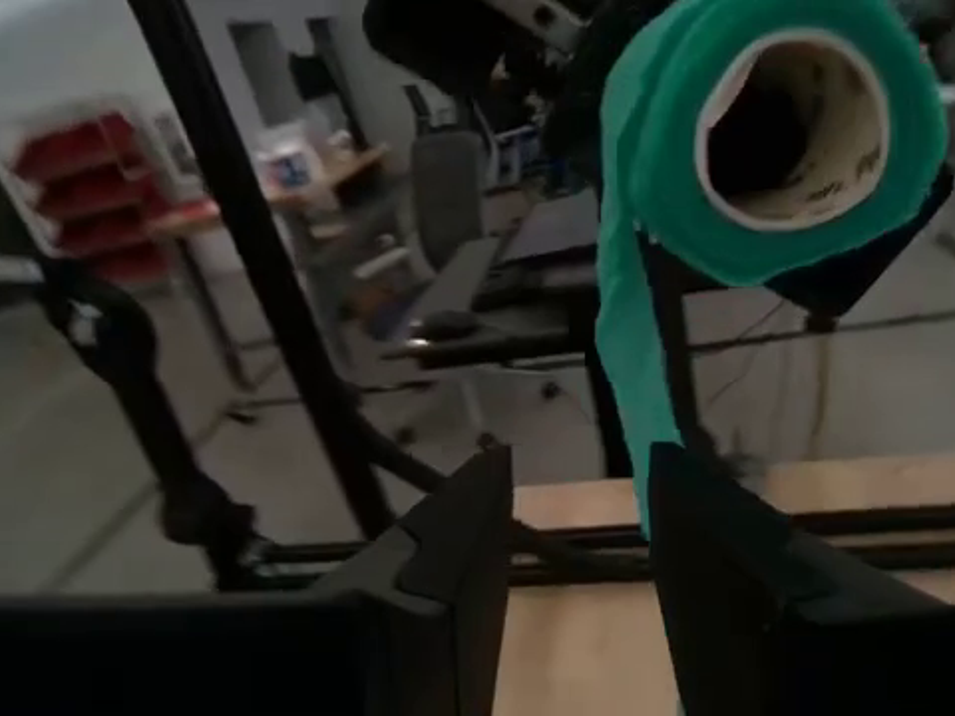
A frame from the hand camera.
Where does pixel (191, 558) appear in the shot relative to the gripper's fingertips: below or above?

In the shot, pixel (191, 558) is below the gripper's fingertips.

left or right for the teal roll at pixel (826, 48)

It's right for the teal roll at pixel (826, 48).

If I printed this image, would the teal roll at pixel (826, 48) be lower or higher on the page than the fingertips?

The teal roll at pixel (826, 48) is higher in the image.

